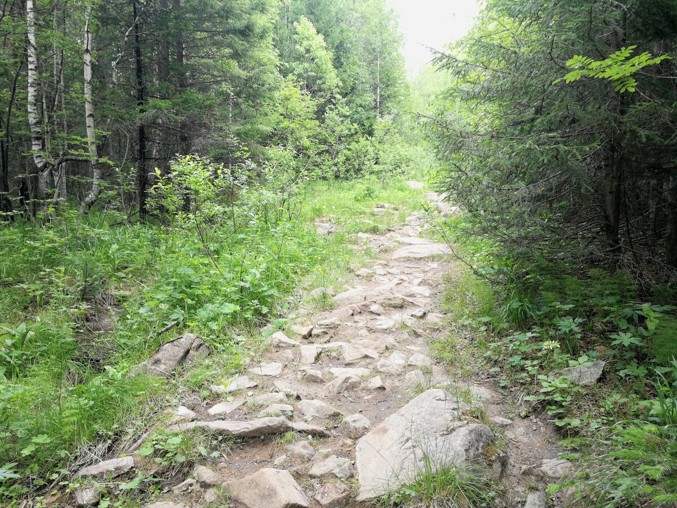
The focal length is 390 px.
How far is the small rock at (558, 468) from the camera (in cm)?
243.2
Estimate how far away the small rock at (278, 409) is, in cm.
321.7
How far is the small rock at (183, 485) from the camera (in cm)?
248.0
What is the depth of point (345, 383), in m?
3.72
